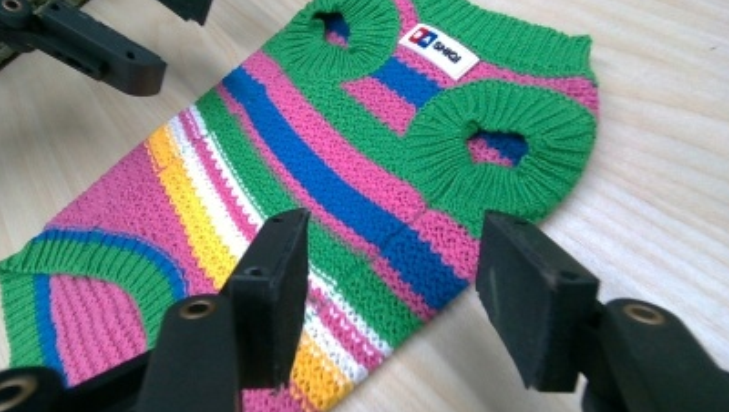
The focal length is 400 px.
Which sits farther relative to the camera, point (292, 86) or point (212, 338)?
point (292, 86)

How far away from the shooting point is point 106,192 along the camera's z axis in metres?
0.19

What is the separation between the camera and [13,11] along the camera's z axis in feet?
0.44

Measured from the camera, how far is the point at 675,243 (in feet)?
0.42

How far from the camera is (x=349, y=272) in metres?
0.14

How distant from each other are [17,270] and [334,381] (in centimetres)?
17.1

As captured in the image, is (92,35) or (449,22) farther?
(449,22)

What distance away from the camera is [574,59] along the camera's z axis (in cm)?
15.3

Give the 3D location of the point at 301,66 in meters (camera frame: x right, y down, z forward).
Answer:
(-0.031, -0.068, 0.194)

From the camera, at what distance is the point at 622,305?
0.07m

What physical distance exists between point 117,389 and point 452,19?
0.600ft

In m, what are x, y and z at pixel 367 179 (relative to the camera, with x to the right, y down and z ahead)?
(0.001, -0.011, 0.159)

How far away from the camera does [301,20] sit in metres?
0.20

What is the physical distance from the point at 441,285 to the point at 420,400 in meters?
0.04

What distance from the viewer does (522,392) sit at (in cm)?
12.2

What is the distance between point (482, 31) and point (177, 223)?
160 mm

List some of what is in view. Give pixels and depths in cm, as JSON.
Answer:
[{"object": "armhole", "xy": [500, 139], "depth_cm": 15.7}]

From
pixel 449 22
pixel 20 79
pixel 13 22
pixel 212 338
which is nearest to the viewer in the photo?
pixel 212 338
